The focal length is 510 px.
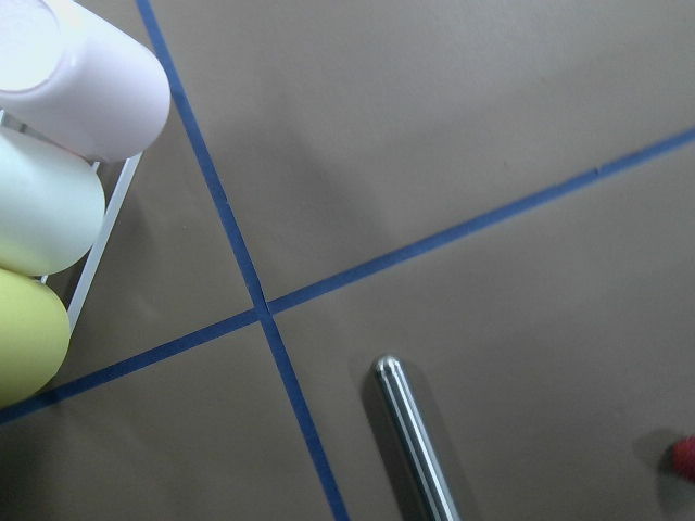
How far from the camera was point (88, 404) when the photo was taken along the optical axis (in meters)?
0.351

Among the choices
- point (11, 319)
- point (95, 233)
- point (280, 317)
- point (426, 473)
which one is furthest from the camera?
point (280, 317)

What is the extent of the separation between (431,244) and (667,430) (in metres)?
0.208

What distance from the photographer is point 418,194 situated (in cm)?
37.0

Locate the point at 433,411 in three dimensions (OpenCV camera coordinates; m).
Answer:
(0.059, 0.103, 0.351)

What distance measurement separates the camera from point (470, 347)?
1.169 feet

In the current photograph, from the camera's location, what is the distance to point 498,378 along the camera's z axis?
354 mm

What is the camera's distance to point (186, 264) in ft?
1.191

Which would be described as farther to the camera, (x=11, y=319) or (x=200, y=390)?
(x=200, y=390)

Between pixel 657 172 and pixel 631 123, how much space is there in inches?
1.62

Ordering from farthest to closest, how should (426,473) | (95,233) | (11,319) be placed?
(426,473), (95,233), (11,319)

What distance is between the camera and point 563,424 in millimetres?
350

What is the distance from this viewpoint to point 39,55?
0.221m

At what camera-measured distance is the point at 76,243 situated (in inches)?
10.82

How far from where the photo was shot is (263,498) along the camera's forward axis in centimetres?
34.4

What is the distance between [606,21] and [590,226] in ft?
0.529

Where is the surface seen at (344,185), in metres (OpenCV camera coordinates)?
(-0.002, -0.058, 0.370)

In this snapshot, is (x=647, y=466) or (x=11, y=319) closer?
(x=11, y=319)

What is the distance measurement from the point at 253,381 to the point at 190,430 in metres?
0.054

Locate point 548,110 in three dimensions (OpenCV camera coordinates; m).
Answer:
(0.150, -0.115, 0.377)

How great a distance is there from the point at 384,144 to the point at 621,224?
18.2 centimetres

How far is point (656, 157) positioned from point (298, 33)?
0.284 metres

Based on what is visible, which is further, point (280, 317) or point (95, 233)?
point (280, 317)
